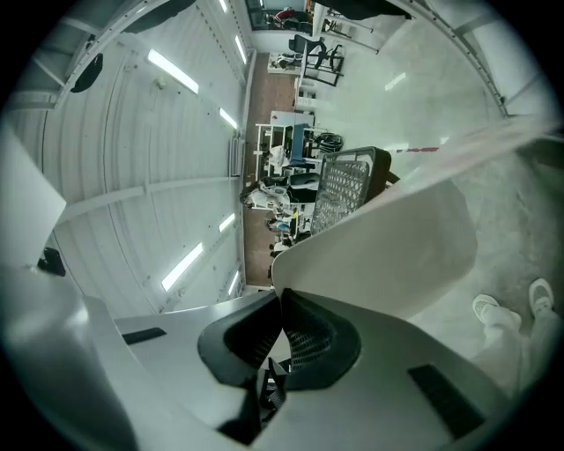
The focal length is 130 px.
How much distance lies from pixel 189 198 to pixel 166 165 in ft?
3.457

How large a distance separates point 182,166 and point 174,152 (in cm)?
41.1

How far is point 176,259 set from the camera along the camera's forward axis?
230.2cm

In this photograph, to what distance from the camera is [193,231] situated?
3069 mm

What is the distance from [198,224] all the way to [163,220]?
141.7 centimetres

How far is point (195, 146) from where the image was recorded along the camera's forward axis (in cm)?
268.3

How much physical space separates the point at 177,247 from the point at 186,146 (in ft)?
7.363

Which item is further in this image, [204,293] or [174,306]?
[204,293]

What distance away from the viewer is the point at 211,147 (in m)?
3.443

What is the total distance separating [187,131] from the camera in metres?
2.221

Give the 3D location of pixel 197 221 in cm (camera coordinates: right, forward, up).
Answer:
(-230.5, 327.7, 11.0)

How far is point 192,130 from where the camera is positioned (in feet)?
7.896

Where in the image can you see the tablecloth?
(387, 251)

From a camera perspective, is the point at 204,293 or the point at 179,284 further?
the point at 204,293

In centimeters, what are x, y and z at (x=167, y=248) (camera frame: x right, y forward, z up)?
(-216.2, 204.0, -44.0)

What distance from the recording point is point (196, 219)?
10.443 feet

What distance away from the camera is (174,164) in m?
2.055
